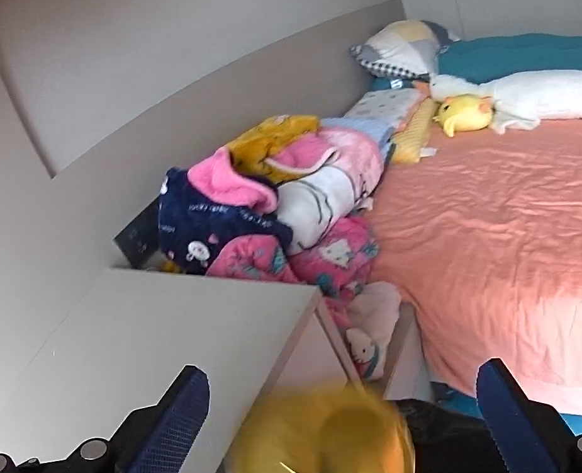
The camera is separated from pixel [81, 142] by 668 millimetres.
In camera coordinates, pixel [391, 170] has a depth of 1182 millimetres.
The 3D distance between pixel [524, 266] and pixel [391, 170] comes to 577 millimetres.
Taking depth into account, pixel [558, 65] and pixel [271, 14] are 1139 millimetres apart.
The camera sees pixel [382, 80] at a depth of 1749 millimetres.
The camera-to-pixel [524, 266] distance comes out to 701 millimetres.
